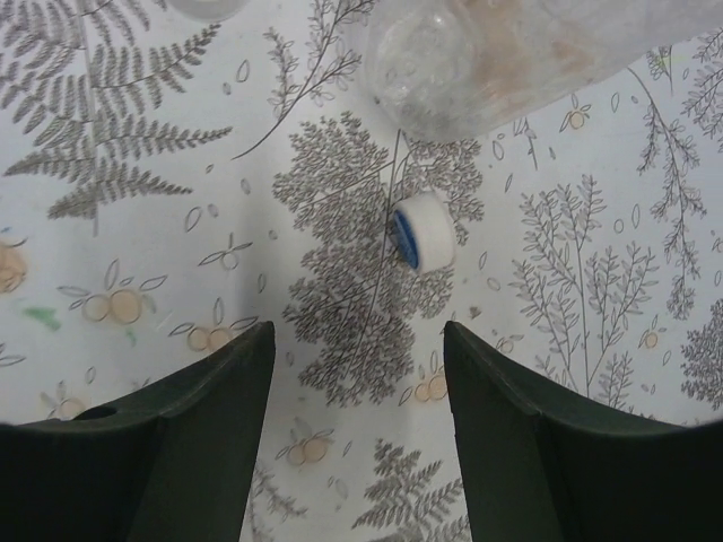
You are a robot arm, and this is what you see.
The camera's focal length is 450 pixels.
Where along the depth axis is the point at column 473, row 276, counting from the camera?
approximately 7.8 in
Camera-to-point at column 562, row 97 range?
approximately 8.0 in
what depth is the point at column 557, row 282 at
approximately 8.2 in
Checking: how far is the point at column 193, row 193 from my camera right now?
approximately 6.6 in
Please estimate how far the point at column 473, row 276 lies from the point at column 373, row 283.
approximately 1.8 in
